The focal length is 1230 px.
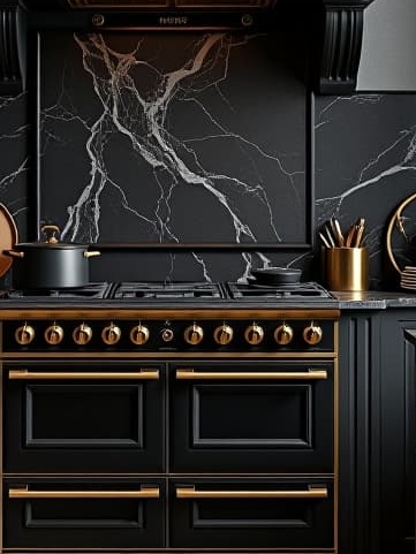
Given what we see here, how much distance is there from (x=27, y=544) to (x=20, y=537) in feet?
0.10

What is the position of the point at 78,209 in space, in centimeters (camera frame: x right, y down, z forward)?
(-47, -25, 448)

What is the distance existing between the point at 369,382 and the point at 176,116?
3.99ft

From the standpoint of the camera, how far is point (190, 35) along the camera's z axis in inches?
175

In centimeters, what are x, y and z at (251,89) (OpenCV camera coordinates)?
(16, -69, 447)

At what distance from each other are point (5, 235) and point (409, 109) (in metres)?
1.55

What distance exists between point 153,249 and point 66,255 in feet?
1.59

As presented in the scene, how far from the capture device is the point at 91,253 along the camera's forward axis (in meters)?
4.29

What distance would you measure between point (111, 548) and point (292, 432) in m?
0.68

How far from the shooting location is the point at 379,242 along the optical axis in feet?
14.8

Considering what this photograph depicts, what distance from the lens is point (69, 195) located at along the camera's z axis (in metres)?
4.48

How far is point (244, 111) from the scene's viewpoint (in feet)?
14.7

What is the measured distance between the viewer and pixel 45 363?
392 cm

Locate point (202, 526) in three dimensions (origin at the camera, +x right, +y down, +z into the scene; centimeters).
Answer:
(-2, 79, 396)

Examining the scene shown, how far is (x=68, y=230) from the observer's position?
177 inches

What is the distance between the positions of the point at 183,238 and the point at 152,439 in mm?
868

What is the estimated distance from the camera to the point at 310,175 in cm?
449

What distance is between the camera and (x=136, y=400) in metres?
3.94
